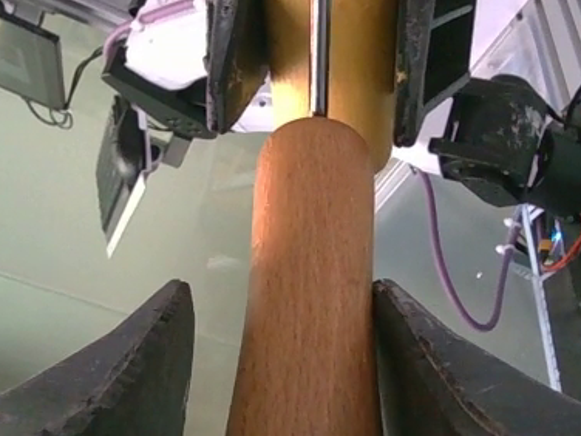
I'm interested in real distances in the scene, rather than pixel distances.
The distance separating the spot at (305, 195) and the spot at (119, 342) is roughly 5.3 cm.
When the spot at (479, 249) and the spot at (82, 54) are compared by camera distance, the farther is the spot at (82, 54).
In terms of distance to the camera, between the spot at (305, 195) and the spot at (96, 17) the larger belongs to the spot at (96, 17).
From the viewpoint of this photo, the spot at (84, 373) is 9.2 cm away.
As for the spot at (119, 342) and the spot at (390, 48), the farther away is the spot at (390, 48).
A straight line from the spot at (82, 54) to the spot at (84, 373) would be 86.2 cm long.
Straight-line distance, the spot at (96, 17) to the spot at (479, 249): 53.9 cm.
